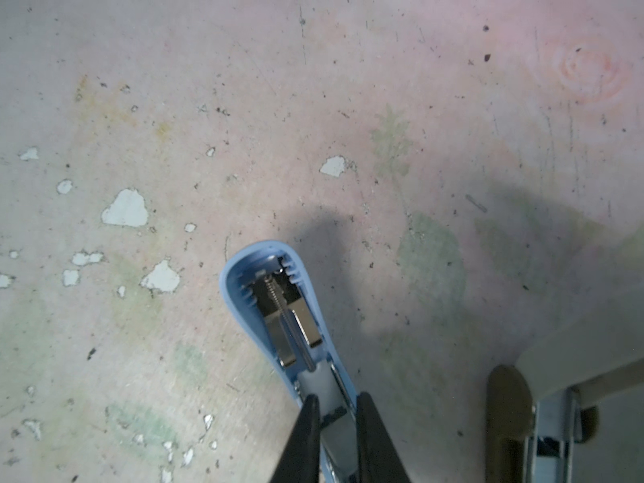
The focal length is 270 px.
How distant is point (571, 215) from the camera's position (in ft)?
0.42

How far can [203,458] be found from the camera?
4.68 inches

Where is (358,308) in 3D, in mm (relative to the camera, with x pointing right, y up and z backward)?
(17, -29, -126)

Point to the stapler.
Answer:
(272, 301)

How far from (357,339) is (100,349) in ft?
0.38

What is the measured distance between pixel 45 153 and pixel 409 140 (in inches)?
6.97

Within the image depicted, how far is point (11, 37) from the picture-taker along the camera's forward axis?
0.15 meters

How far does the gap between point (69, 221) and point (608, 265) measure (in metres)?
0.26

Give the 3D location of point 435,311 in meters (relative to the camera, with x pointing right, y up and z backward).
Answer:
(0.054, -0.031, -0.125)

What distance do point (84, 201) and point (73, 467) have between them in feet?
0.36

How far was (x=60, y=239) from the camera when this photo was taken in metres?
0.13

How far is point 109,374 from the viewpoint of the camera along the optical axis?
125mm

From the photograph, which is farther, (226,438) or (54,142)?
(54,142)

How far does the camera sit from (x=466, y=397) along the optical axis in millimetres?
119

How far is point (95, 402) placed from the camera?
12.3 centimetres

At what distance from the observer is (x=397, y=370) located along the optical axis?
122 millimetres
